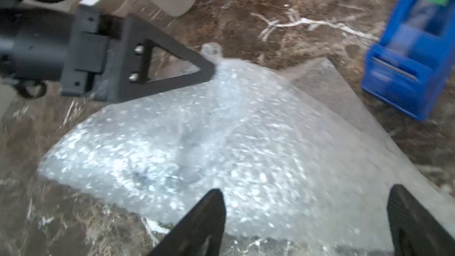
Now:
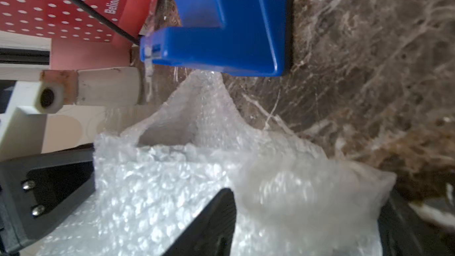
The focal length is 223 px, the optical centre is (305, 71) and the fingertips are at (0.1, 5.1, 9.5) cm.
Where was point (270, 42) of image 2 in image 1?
[431, 99]
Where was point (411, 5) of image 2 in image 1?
out of view
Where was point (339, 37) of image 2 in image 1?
out of view
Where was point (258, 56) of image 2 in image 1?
[418, 101]
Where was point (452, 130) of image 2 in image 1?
out of view
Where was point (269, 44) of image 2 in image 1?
[430, 100]
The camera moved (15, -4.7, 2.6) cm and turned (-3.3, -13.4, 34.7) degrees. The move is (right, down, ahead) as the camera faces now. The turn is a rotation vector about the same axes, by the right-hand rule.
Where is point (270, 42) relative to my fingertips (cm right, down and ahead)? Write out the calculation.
In image 1: (431, 99)
Lens distortion: small
Without the rotation = (431, 99) rotated by (3.3, 13.4, -34.7) degrees = (497, -18)
Parallax in x = 497 - 270 = 227 px
Pixels from centre = 497 - 305 = 192 px
Depth = (focal length * move right - pixels from centre * move ahead) / parallax = (223 * 15 - 192 * 2.6) / 227 = (3345 - 499.2) / 227 = 2845.8 / 227 = 12.5 cm
Right of the camera = (x - centre x) * depth / focal length = (270 - 305) * 12.5 / 223 = -2.0 cm
Down from the camera = (y - centre y) * depth / focal length = (42 - 71) * 12.5 / 223 = -1.6 cm
Offset = (right, down, depth) - fingertips = (-2.0, -1.6, 12.5) - (0.1, 5.1, 9.5) = (-2.1, -6.7, 3.0) cm
Between the fingers? no
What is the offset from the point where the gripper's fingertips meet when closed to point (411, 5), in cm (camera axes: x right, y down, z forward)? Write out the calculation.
In image 1: out of view, so can't triangulate
Depth: about 9.3 cm
Right of the camera: about 4.4 cm
Down from the camera: about -2.5 cm
Offset = (right, down, depth) - fingertips = (4.4, -2.5, 9.3) - (0.1, 5.1, 9.5) = (4.3, -7.6, -0.2) cm
Between the fingers? no
